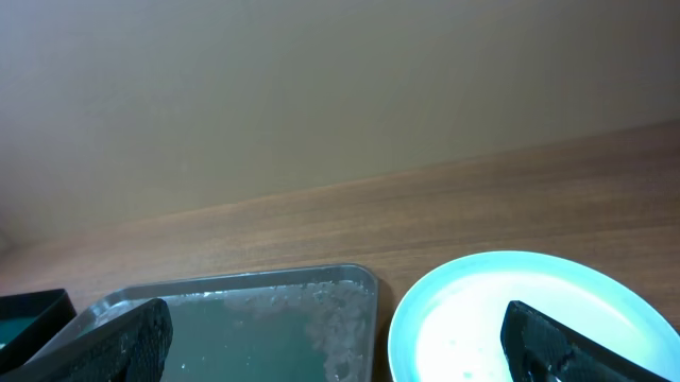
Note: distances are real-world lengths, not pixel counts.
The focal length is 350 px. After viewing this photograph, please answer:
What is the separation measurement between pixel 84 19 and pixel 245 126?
314mm

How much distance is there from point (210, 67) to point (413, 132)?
360 millimetres

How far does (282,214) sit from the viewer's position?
1.960ft

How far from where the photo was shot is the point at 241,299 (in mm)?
414

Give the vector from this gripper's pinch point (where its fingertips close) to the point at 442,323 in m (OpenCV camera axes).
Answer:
(0.093, 0.083, 0.208)

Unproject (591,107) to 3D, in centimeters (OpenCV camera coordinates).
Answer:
(39.3, -12.7, 52.7)

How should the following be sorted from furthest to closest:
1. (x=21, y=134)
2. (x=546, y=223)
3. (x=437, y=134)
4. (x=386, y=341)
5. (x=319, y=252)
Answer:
1. (x=21, y=134)
2. (x=437, y=134)
3. (x=319, y=252)
4. (x=546, y=223)
5. (x=386, y=341)

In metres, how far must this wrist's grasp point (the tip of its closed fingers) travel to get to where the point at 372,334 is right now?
0.236

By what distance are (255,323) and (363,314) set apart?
0.395 feet

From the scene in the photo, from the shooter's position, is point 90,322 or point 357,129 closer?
point 90,322

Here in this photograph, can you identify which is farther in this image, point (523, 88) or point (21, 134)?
point (21, 134)

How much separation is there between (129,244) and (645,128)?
0.907 metres

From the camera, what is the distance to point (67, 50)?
60.0cm

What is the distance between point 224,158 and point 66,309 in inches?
13.10

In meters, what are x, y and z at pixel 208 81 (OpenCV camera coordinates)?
(-0.220, -0.187, 0.591)

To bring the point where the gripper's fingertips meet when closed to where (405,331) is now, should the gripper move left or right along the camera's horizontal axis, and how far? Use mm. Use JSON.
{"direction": "right", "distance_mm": 59}

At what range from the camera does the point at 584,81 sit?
0.512 meters

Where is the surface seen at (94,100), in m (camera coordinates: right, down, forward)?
(-0.454, -0.167, 0.638)

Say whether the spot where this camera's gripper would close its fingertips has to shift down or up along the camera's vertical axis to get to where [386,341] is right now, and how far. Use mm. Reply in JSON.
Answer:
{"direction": "down", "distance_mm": 102}

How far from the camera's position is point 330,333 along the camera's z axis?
331 mm

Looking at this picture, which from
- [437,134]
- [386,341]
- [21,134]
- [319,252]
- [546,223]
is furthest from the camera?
[21,134]

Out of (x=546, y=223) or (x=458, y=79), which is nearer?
(x=546, y=223)

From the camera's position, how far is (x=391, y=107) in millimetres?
570

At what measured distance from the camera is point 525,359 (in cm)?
8.4

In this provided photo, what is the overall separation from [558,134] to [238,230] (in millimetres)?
551

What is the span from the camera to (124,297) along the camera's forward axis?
481 mm

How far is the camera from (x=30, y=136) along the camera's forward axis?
0.697m
